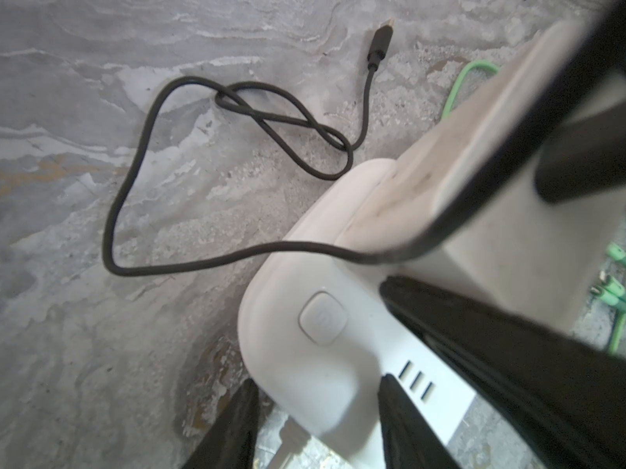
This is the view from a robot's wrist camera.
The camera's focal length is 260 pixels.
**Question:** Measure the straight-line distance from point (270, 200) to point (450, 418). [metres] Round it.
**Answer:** 0.11m

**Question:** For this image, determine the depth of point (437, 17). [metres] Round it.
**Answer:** 0.17m

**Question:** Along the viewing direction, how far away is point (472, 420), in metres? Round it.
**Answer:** 0.14m

